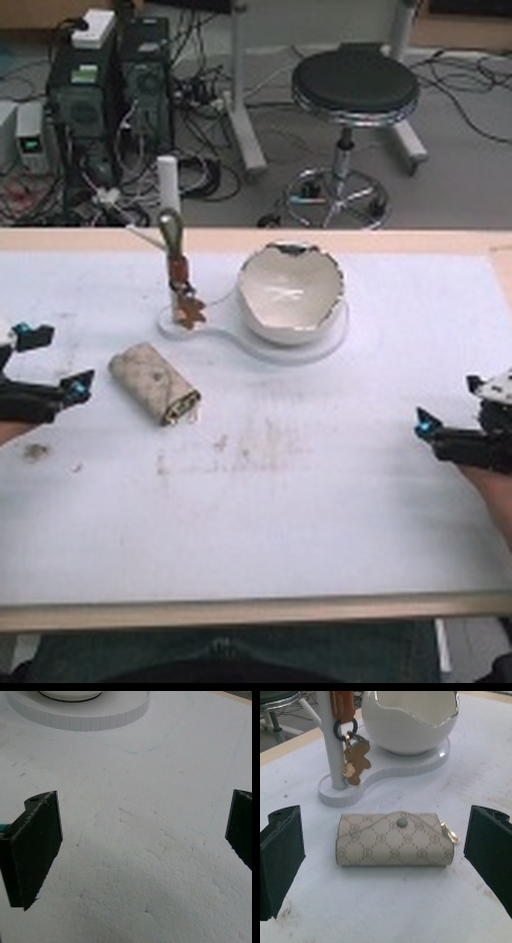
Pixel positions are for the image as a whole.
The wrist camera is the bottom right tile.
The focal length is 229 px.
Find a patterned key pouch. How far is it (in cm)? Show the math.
Pixel: (393, 841)
Edges: (396, 812), (396, 864)
Apparent size = 864 - 812 = 52 px
Real size ~ 5.2 cm
Depth = focal length * real size / apparent size = 229 * 5.2 / 52 = 22.9 cm
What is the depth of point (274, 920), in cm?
19.4
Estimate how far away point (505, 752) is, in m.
0.380
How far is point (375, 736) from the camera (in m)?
0.323
